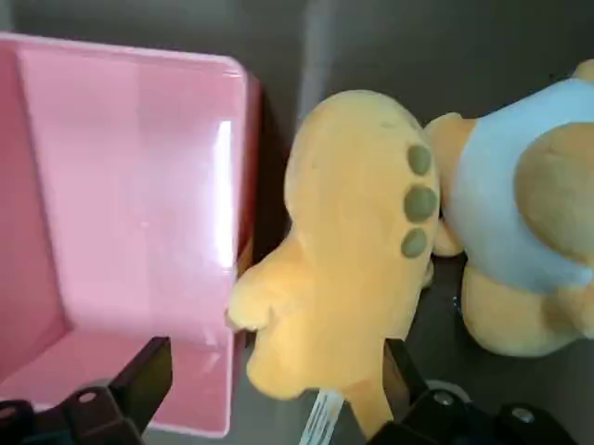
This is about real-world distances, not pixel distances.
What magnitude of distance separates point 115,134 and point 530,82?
36.1cm

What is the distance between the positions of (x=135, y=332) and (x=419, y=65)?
15.94 inches

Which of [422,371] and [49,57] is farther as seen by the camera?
[422,371]

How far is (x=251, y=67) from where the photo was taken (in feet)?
0.987

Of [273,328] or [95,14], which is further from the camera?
[95,14]

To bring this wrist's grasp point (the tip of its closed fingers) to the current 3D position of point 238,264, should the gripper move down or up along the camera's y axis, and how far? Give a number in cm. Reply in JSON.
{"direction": "up", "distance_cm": 2.3}

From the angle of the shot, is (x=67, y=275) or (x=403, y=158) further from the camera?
(x=67, y=275)

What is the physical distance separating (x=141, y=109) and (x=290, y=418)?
0.389 m

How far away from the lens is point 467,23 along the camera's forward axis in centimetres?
27.6

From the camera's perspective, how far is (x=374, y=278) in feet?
0.771

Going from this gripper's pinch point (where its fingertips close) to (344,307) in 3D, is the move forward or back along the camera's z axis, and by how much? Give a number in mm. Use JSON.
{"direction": "forward", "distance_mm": 87}

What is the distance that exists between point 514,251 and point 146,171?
1.039ft

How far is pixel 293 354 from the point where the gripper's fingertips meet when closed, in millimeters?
112

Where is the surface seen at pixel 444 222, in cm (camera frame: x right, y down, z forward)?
(12.8, -0.4, 31.5)

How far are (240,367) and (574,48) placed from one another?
1.336 ft

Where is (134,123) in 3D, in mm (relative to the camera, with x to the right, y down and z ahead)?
(-151, -95, 328)

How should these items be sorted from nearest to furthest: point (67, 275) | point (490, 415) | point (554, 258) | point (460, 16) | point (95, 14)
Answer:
1. point (490, 415)
2. point (554, 258)
3. point (460, 16)
4. point (95, 14)
5. point (67, 275)

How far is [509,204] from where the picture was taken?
0.739 ft

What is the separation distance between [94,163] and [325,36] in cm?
24.4

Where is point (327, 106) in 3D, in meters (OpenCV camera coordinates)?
(0.019, -0.083, 0.244)

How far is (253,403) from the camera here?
442 mm

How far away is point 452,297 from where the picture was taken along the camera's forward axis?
0.364m

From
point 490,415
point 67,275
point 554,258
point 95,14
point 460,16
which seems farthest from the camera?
point 67,275

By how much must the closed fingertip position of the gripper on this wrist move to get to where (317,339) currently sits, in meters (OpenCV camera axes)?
(0.022, 0.028, 0.097)

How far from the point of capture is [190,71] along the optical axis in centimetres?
30.7

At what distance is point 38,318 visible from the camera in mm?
384

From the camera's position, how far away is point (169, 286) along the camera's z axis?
1.283 feet
